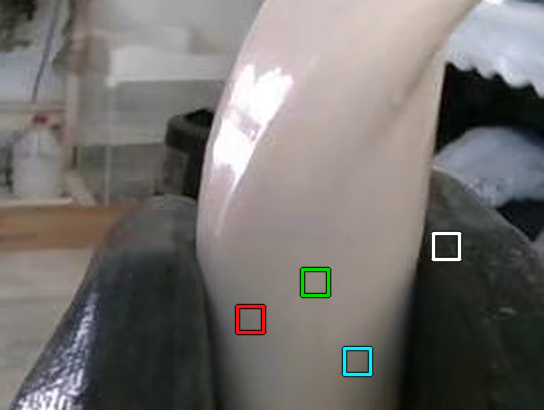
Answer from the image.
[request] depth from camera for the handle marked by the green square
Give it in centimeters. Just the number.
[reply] 6.9
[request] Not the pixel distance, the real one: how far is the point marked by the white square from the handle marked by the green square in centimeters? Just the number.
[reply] 1.5
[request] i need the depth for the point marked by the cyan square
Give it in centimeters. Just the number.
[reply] 7.4
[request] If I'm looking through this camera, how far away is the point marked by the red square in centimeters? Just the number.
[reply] 7.2
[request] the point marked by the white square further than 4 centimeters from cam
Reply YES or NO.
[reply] YES
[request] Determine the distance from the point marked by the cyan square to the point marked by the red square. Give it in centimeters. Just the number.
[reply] 1.1
